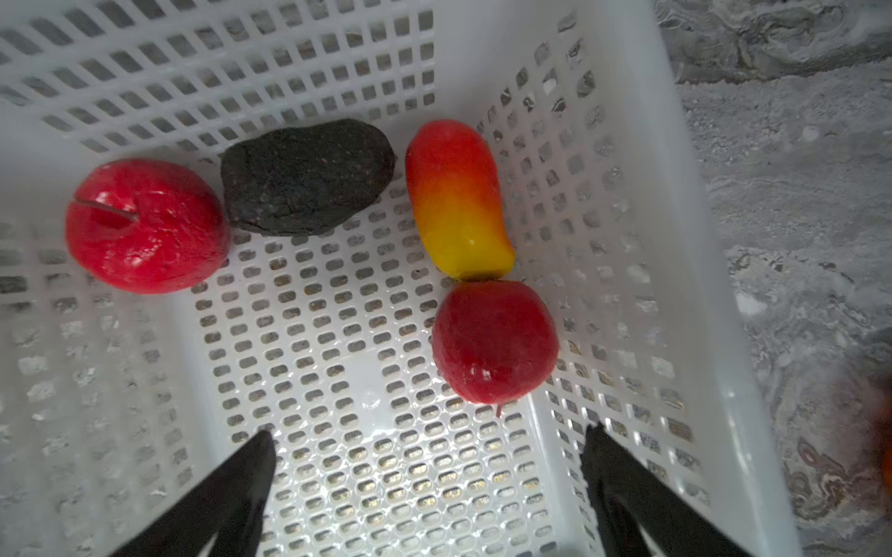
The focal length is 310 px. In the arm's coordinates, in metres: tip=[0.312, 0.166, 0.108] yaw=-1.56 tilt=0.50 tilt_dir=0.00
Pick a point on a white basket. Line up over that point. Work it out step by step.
White basket: at (685, 242)
Where the gripper would land: (425, 364)
Error right in the picture ~ 0.075 m
Error up in the picture ~ 0.058 m
Picture right, in the arm's axes = (cos(yaw), sin(yaw)) = (cos(-1.56), sin(-1.56)) = (0.011, -1.000)
Picture up, in the arm's axes = (-sin(yaw), cos(yaw)) = (1.000, 0.011)
Move = error right * picture right + error up * picture up = 0.075 * (0.011, -1.000) + 0.058 * (1.000, 0.011) = (0.059, -0.074) m
Goal = tip + move = (0.312, 0.166) + (0.059, -0.074) = (0.371, 0.092) m
Distance to move = sqrt(0.059**2 + (-0.074)**2) = 0.095 m
Lined up before moving (within 0.02 m)? 0.095 >= 0.02, so no
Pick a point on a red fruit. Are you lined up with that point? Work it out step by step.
Red fruit: at (144, 226)
Where the gripper would land: (425, 364)
Error right in the picture ~ -0.119 m
Error up in the picture ~ 0.069 m
Picture right, in the arm's axes = (cos(yaw), sin(yaw)) = (cos(-1.56), sin(-1.56)) = (0.011, -1.000)
Picture up, in the arm's axes = (-sin(yaw), cos(yaw)) = (1.000, 0.011)
Move = error right * picture right + error up * picture up = -0.119 * (0.011, -1.000) + 0.069 * (1.000, 0.011) = (0.068, 0.120) m
Goal = tip + move = (0.312, 0.166) + (0.068, 0.120) = (0.380, 0.286) m
Distance to move = sqrt(0.068**2 + 0.120**2) = 0.138 m
Lined up (within 0.02 m)? 0.138 >= 0.02, so no
